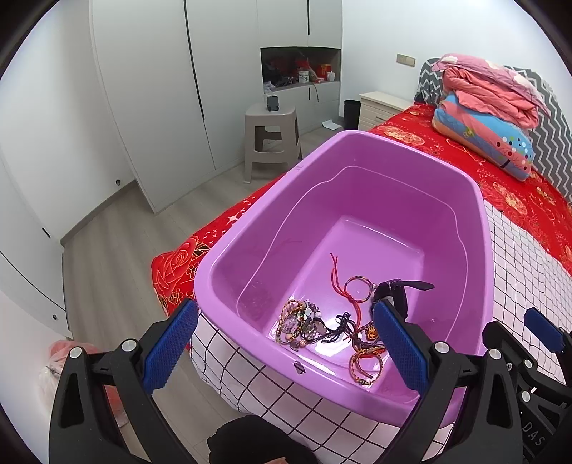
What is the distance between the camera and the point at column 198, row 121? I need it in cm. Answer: about 115.4 centimeters
